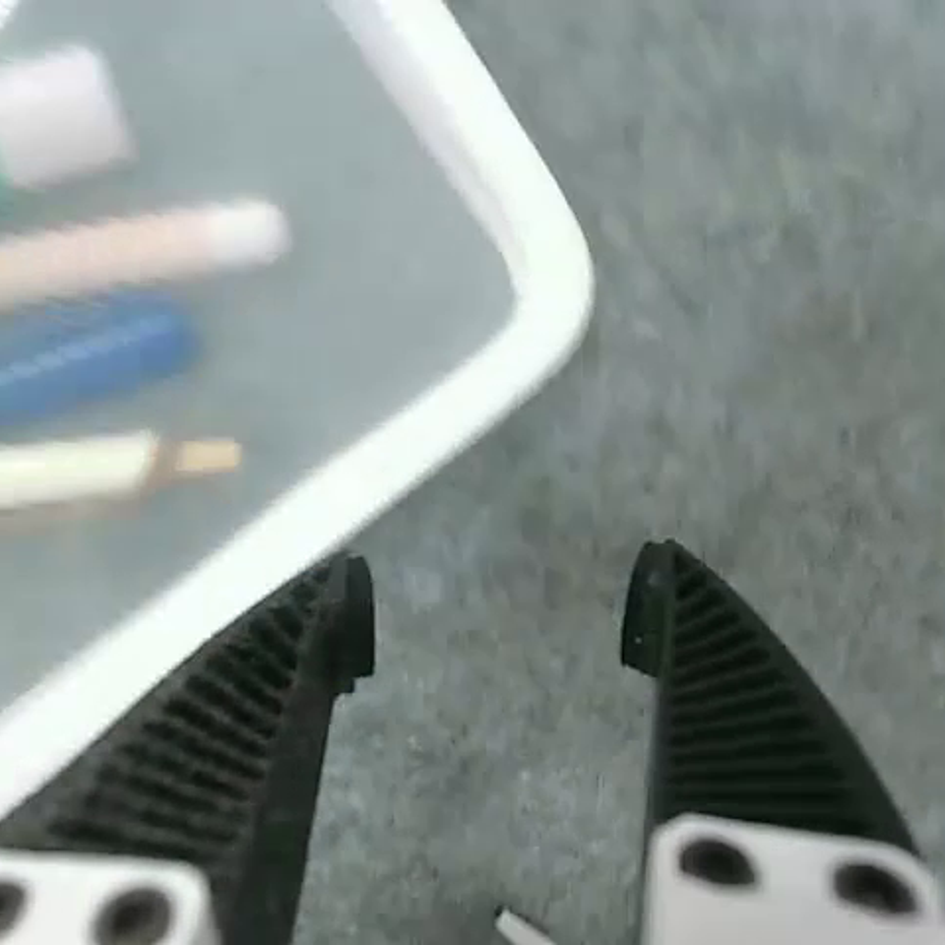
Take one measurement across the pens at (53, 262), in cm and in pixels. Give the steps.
Real span ≈ 1.2 cm
Opposite edges: (47, 231), (60, 299)
Span in pixels = √((60 - 47)² + (299 - 231)²) = 69 px
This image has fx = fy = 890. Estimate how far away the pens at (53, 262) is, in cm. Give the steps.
Distance = focal length · real span / span in pixels = 890 · 1.2 / 69 = 15.5 cm
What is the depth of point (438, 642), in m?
0.169
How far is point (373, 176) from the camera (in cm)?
16.9
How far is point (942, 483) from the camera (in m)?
0.183
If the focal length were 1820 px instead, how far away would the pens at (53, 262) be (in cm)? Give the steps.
Distance = focal length · real span / span in pixels = 1820 · 1.2 / 69 = 31.7 cm
